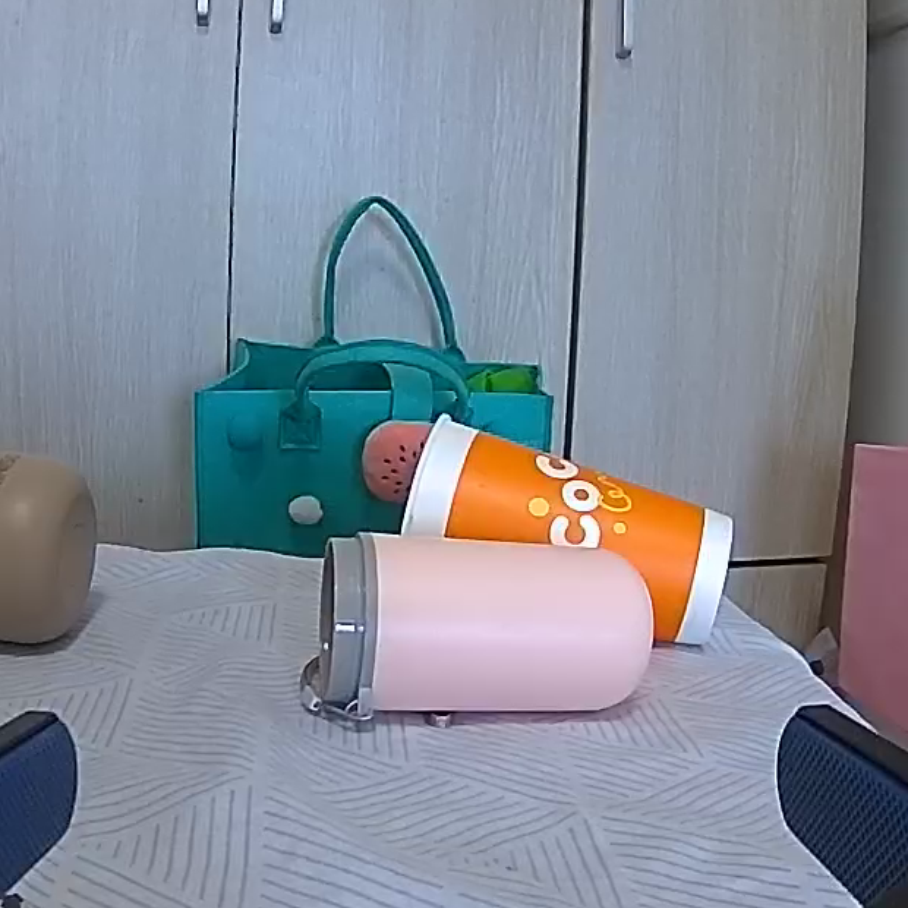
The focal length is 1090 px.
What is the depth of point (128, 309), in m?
1.031
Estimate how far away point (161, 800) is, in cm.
30.5
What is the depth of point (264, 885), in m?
0.268
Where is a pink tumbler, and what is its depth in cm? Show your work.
Pixel: (428, 624)
Edge pixels: (320, 624), (651, 644)
Apparent size = √((651 - 320)² + (644 - 624)²) = 332 px
Actual size ≈ 11.6 cm
Depth = focal length × actual size / apparent size = 1090 × 11.6 / 332 = 38.1 cm
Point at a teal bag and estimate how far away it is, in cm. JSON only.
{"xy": [281, 426], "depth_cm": 88.1}
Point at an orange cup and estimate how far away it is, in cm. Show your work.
Pixel: (478, 485)
Edge pixels: (413, 480), (722, 588)
Apparent size = √((722 - 413)² + (588 - 480)²) = 327 px
Actual size ≈ 13.7 cm
Depth = focal length × actual size / apparent size = 1090 × 13.7 / 327 = 45.7 cm
